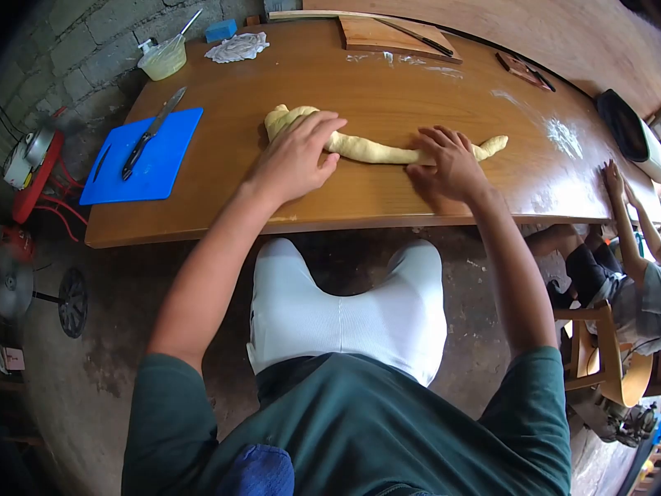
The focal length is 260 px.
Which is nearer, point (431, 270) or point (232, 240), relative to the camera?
point (232, 240)

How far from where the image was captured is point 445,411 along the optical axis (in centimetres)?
26.4

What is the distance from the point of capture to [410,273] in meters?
0.614

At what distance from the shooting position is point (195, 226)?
38.7 centimetres

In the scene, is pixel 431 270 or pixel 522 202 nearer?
pixel 522 202

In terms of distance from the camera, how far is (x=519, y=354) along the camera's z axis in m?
0.266

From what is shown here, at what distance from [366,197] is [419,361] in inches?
14.90

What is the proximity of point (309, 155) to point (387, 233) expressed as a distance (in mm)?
943

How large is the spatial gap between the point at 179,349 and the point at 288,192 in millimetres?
239

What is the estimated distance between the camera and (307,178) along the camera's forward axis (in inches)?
12.69

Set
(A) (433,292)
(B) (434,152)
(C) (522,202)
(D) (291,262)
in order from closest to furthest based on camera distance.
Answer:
(B) (434,152) → (C) (522,202) → (A) (433,292) → (D) (291,262)

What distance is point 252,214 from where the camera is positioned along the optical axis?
30.0 centimetres

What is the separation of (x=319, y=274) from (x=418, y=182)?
778 millimetres

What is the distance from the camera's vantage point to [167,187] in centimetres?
40.1

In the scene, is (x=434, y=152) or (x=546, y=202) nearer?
(x=434, y=152)

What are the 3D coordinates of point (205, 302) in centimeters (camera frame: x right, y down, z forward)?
(-15.2, 6.5, 27.8)

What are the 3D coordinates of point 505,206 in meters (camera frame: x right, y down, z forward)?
(0.263, -0.062, 0.314)

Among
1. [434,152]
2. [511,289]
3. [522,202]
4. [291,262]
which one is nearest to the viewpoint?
[511,289]

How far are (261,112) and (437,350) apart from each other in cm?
68.6

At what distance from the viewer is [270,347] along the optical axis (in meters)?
0.527

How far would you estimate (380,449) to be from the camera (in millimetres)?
185

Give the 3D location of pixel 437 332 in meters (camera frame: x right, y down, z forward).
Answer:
(0.271, 0.214, 0.579)

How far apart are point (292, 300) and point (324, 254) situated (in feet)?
1.821
